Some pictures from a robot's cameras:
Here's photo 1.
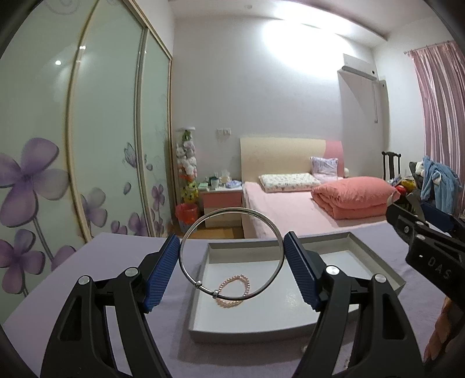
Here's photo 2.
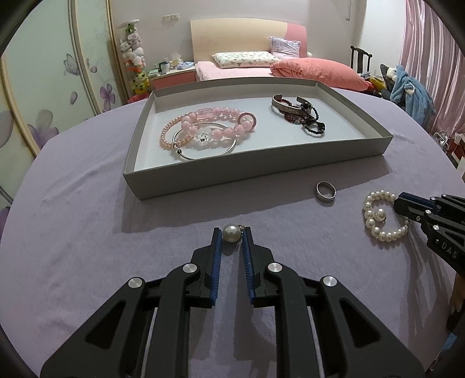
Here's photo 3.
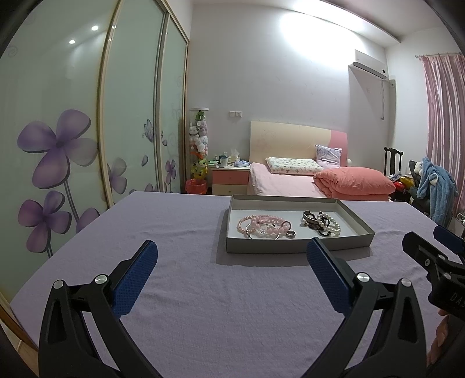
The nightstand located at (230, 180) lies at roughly 211 cm from the camera.
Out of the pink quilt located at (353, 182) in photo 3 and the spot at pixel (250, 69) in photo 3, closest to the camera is the pink quilt located at (353, 182) in photo 3.
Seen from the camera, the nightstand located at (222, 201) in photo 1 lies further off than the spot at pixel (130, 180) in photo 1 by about 74 cm.
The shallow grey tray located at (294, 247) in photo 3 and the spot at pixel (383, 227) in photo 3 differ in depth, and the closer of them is the shallow grey tray located at (294, 247) in photo 3.
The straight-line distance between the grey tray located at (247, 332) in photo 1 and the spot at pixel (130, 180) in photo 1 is 135 cm.
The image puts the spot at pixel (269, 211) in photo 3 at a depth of 46 cm.
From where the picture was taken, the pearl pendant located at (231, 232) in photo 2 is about 12 cm away.
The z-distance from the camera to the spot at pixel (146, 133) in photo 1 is 144 cm.
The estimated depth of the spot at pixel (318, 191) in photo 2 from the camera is 15 cm.
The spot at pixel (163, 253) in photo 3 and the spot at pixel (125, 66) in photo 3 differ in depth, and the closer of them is the spot at pixel (163, 253) in photo 3.
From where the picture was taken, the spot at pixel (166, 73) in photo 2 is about 144 cm away.
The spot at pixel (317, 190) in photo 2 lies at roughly 15 cm from the camera.
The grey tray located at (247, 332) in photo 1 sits 15 cm from the camera.
